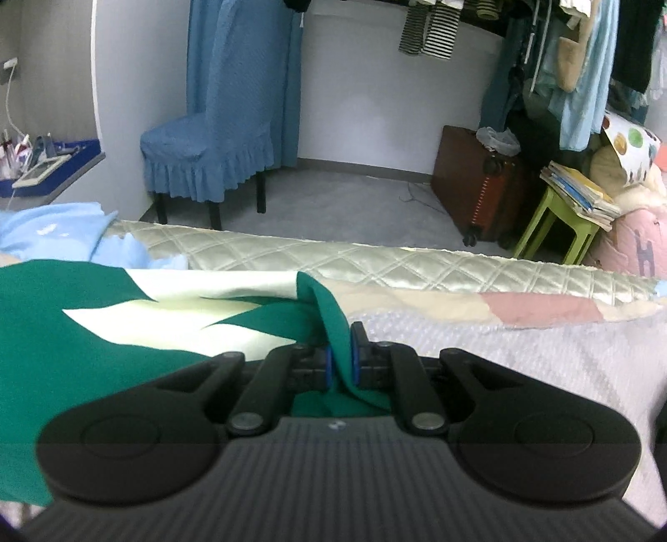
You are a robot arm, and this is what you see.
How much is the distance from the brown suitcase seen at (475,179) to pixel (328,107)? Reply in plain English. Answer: That's roughly 87.2cm.
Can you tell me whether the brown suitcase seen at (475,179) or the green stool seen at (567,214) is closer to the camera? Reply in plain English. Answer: The green stool, I think.
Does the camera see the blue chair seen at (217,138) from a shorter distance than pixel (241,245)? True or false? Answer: false
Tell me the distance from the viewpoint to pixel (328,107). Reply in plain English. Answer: About 153.6cm.
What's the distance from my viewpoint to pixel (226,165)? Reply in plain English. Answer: Maybe 98.9cm.
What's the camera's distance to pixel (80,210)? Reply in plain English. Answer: Maybe 33.5cm.
